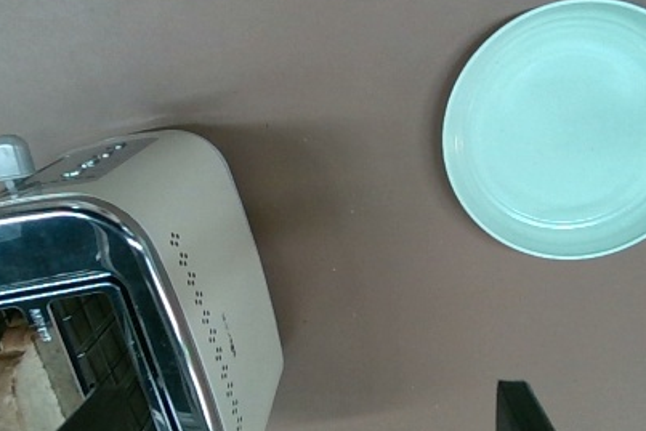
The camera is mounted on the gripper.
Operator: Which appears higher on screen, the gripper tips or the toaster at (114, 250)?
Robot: The toaster at (114, 250) is higher in the photo.
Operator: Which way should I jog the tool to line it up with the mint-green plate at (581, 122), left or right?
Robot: For the mint-green plate, it's right.
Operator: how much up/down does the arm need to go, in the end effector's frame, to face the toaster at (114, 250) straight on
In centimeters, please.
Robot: Approximately 0.1 cm up.
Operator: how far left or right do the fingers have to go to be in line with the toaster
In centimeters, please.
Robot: That's 11.8 cm left.
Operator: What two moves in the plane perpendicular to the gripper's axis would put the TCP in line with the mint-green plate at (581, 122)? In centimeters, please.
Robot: Move 18.1 cm right and 6.5 cm up.
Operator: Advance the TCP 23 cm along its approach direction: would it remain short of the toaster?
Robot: no
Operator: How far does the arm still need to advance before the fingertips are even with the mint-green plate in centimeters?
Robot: 31.6 cm.
